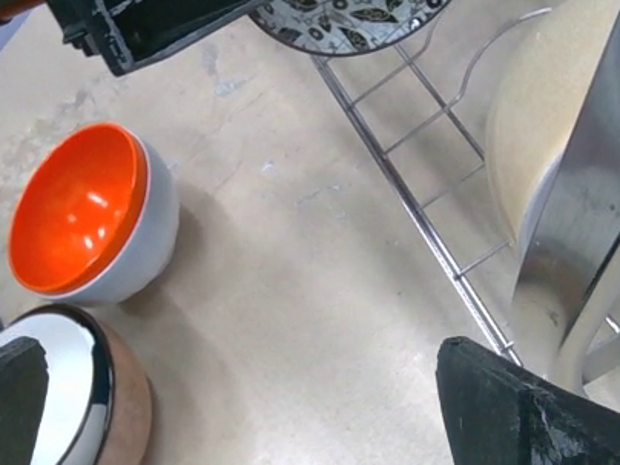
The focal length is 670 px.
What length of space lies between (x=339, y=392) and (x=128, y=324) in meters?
0.164

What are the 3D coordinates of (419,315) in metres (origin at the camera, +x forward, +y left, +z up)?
(0.335, -0.053, -0.041)

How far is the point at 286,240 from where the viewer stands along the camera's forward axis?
1.298ft

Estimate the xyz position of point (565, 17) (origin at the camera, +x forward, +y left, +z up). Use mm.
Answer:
(214, -77, 65)

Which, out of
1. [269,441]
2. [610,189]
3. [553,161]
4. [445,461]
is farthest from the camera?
[269,441]

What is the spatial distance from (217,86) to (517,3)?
20.7 centimetres

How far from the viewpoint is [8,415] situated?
11.9cm

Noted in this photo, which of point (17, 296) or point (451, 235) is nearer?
point (451, 235)

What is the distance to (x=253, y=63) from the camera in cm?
47.4

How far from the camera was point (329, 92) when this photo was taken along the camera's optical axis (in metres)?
0.429

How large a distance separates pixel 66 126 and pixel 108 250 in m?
0.244

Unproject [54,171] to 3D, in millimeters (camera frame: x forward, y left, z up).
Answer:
(427, 168, 40)

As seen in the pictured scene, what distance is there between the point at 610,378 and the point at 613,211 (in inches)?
7.46

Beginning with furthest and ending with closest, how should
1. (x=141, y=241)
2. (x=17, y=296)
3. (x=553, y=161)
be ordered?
(x=17, y=296), (x=141, y=241), (x=553, y=161)

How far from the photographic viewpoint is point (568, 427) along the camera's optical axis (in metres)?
0.093

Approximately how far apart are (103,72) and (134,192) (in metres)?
0.240

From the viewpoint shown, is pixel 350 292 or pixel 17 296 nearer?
pixel 350 292

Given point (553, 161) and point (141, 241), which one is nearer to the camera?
point (553, 161)

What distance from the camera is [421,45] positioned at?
1.338 ft

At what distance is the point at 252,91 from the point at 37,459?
27.5 cm

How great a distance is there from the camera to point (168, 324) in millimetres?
412

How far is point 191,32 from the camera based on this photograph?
253 mm

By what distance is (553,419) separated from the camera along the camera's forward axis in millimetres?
97
